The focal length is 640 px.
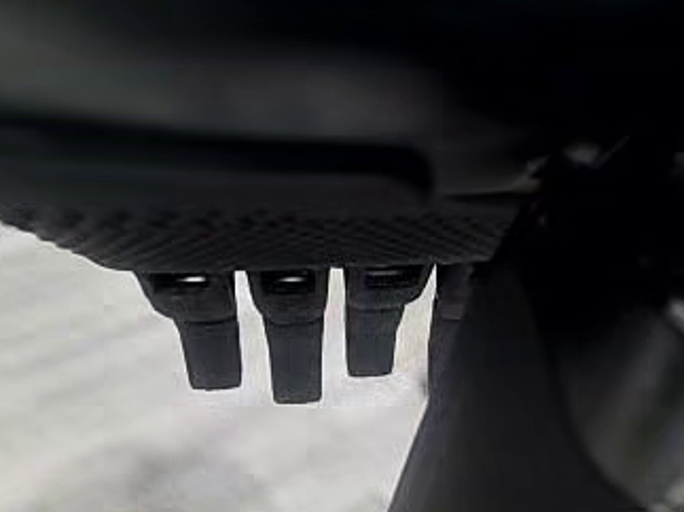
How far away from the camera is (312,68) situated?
0.180 feet

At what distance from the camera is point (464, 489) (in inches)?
2.45

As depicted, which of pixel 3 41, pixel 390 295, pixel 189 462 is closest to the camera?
pixel 3 41

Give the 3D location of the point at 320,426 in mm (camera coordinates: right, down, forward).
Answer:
(-20, 163, 594)

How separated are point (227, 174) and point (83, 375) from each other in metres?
0.535

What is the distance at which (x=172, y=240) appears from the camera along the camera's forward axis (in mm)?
78

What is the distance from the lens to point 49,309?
1.816 ft

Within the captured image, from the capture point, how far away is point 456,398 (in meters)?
0.063

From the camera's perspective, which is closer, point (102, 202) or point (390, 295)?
point (102, 202)

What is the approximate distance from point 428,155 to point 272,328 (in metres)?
0.081

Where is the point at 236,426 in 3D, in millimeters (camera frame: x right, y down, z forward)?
(-97, 156, 570)

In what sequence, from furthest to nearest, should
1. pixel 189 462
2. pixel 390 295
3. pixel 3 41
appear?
pixel 189 462
pixel 390 295
pixel 3 41

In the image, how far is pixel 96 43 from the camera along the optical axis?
0.051 m

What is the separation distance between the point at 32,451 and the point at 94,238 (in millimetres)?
516

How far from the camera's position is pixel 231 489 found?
1.799ft

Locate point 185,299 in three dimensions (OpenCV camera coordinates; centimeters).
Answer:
(-2.9, 0.8, 11.9)

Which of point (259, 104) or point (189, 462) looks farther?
point (189, 462)

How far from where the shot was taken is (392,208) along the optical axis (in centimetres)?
7.0

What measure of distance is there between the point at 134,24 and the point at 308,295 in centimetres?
7.6

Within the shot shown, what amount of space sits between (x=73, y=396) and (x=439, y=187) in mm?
542

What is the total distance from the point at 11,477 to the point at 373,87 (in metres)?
0.553

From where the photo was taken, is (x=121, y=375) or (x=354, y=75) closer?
(x=354, y=75)

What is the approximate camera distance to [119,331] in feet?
1.858
